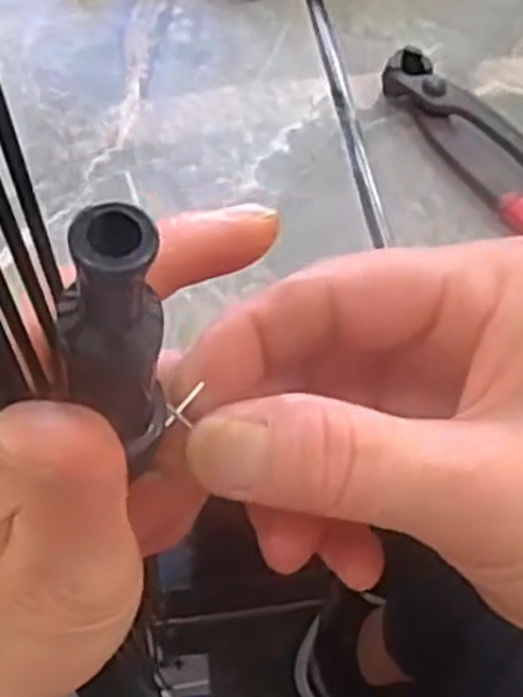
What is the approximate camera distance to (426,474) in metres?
0.175

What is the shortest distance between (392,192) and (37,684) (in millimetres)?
304

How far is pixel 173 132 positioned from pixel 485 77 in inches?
6.26

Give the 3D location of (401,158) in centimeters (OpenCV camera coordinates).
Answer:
(6.5, -9.0, 45.1)

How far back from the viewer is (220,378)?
198mm

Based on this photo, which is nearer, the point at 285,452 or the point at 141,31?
the point at 285,452

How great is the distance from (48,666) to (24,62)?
359mm

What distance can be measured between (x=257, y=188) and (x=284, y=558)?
27.2 cm

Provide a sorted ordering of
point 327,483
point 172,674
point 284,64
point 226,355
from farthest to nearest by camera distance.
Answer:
1. point 172,674
2. point 284,64
3. point 226,355
4. point 327,483

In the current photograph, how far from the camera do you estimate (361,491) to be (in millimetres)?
176

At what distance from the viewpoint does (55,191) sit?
42.7 centimetres

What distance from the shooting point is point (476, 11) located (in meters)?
0.505

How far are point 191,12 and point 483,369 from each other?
36.1 centimetres

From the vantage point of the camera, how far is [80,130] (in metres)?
0.449

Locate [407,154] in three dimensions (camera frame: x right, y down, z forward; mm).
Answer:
(68, -92, 453)

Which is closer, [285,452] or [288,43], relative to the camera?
[285,452]

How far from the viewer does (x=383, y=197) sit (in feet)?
1.446

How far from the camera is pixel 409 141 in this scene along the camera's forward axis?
17.95 inches

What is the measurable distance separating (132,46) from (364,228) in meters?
0.159

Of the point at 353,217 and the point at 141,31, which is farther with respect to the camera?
the point at 141,31

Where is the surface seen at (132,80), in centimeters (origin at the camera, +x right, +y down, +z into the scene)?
(-6.6, -13.5, 46.6)

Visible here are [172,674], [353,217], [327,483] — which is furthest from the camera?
[172,674]

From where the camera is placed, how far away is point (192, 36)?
0.484m
